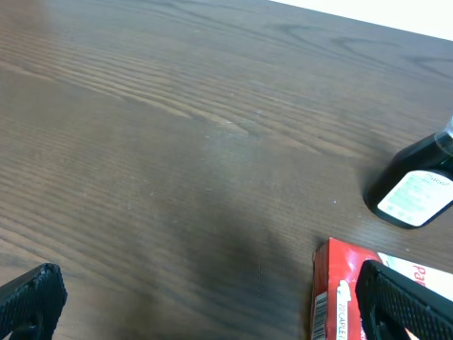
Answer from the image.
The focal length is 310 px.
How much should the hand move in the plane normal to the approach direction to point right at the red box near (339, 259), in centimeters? 9.1 cm to the right; 7.2 cm down.
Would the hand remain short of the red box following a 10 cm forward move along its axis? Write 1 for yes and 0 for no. 0
